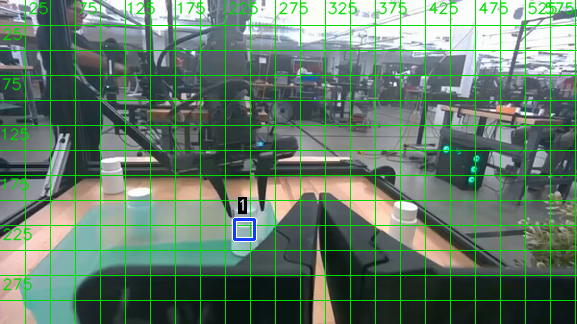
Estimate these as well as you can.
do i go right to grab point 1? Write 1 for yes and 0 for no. 0
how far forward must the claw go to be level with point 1 Estimated 26.3 cm.
